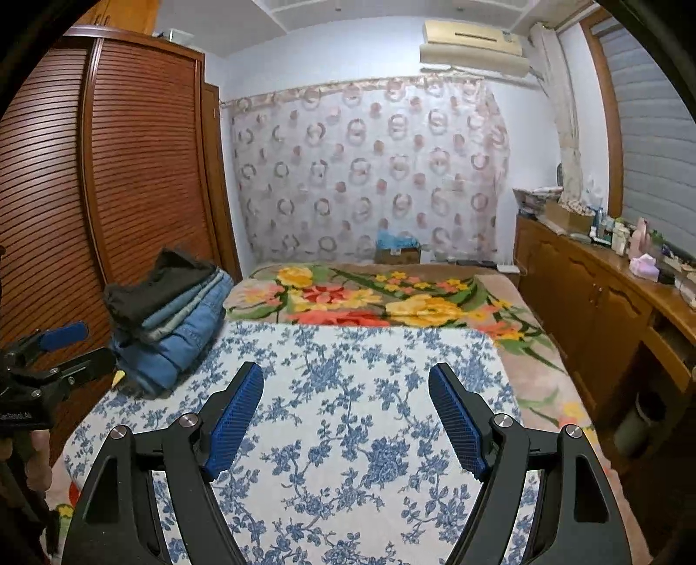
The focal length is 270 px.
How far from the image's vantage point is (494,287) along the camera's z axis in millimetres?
1243

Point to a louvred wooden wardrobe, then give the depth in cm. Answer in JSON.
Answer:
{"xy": [131, 174], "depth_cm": 73.7}

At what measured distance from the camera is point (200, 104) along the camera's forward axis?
101.2 centimetres

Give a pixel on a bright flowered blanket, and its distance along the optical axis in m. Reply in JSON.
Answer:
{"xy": [370, 300], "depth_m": 1.217}

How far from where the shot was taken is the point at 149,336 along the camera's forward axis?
0.345m

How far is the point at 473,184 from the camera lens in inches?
70.82

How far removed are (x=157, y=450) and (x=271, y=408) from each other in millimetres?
309

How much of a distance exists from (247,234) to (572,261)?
2538mm

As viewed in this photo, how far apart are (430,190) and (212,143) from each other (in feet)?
5.769

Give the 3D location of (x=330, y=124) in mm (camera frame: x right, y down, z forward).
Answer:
(-112, -1349, 1812)

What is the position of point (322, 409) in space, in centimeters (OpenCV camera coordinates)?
(-3.0, 15.2, 34.8)

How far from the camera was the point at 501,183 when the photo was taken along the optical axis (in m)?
1.748

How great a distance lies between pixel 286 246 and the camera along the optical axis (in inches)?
92.12

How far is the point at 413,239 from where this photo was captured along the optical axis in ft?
6.724

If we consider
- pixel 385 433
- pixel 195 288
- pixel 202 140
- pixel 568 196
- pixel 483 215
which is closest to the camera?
pixel 385 433

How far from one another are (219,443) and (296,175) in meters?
2.252

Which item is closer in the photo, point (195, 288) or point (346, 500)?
point (346, 500)

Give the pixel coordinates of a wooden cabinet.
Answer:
(600, 296)

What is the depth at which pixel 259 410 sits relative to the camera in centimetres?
34.7

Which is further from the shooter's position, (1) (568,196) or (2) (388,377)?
(1) (568,196)
